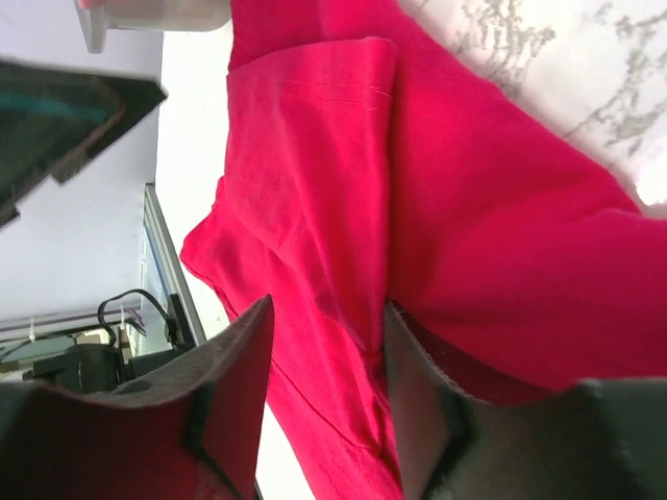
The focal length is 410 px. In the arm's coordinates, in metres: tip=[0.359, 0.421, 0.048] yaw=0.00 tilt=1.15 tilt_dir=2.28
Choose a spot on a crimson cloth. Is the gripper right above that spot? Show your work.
Crimson cloth: pixel (386, 174)
Spot straight below the gripper: (335, 306)
Gap right in the image ~ 0.011 m
Gap up in the image ~ 0.048 m
Image right, in the arm's axes = (cos(yaw), sin(yaw)) = (cos(0.00), sin(0.00)) = (1.000, 0.000)
Image up, in the arm's axes = (-sin(yaw), cos(yaw)) = (0.000, 1.000)
Move = gap right * image right + gap up * image up = 0.011 * (1.000, 0.000) + 0.048 * (0.000, 1.000) = (0.011, 0.048) m
New position = tip + move = (0.359, 0.421) + (0.011, 0.048) = (0.370, 0.469) m
Distance to move = sqrt(0.011**2 + 0.048**2) = 0.049 m
Lined up (within 0.02 m)? 0.049 >= 0.02, so no
